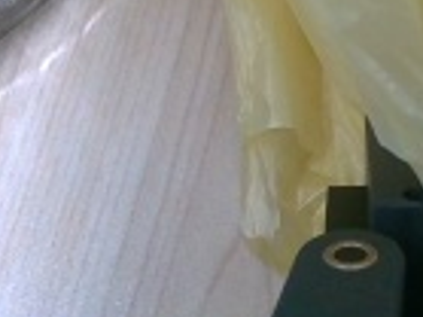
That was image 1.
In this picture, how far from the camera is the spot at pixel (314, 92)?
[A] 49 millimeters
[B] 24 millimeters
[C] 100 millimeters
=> C
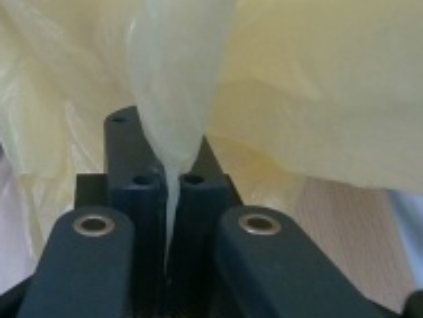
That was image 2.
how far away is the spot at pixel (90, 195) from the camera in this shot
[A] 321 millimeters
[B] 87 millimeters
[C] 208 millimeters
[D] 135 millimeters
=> B
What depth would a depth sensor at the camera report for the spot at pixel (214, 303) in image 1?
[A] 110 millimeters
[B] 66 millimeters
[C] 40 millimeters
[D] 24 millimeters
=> A
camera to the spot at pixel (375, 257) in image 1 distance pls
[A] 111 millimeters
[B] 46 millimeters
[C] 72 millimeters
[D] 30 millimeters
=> C
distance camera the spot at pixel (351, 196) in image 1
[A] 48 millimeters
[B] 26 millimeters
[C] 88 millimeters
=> C
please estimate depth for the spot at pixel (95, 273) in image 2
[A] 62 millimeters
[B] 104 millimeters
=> A
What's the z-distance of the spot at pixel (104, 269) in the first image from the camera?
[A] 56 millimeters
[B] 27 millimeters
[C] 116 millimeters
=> C
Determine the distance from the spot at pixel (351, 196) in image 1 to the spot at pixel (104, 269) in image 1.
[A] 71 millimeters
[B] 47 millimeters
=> B
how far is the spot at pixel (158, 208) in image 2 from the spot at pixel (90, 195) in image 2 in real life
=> 14 millimeters
